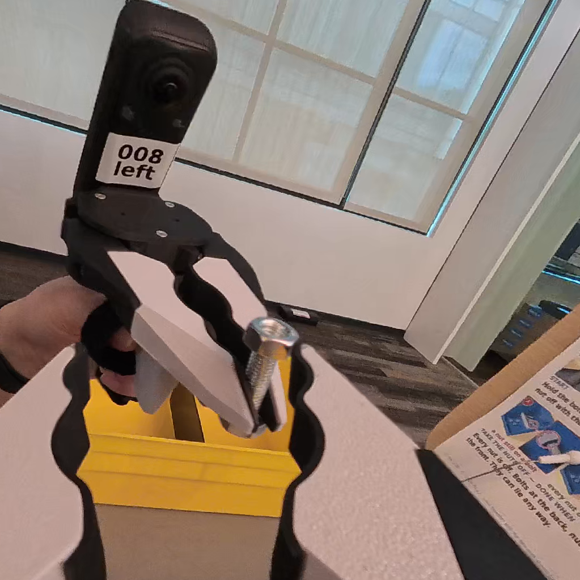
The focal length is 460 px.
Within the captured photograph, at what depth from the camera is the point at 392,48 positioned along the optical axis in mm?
3099

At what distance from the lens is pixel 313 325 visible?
3.340 meters

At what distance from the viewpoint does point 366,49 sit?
304.4cm

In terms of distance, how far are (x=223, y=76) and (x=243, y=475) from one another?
274.4 cm

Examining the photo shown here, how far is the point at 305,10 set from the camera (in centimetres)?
284.8

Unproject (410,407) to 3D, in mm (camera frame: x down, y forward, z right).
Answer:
(697, 2700, 656)

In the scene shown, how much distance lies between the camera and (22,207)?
99.50 inches

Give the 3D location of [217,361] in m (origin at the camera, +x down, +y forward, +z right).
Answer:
(0.027, 0.165, -0.027)

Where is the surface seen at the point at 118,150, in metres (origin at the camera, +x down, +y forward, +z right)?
(-0.067, 0.233, -0.087)

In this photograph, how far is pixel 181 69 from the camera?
21.8 centimetres

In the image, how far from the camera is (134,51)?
203 millimetres

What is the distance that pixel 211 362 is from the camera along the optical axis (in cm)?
16.5

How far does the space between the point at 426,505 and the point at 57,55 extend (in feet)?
9.593

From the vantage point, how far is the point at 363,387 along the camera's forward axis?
2.707 meters
